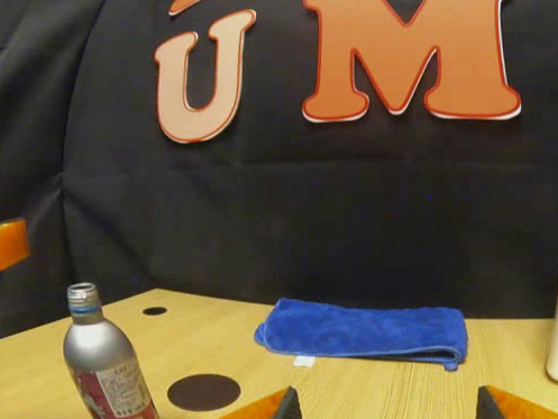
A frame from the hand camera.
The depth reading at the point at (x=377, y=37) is 0.54 metres.
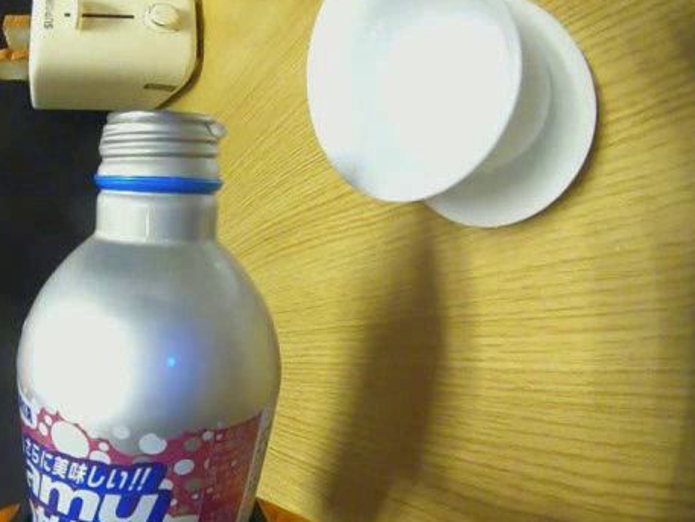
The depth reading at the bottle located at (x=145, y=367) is 0.08 metres.
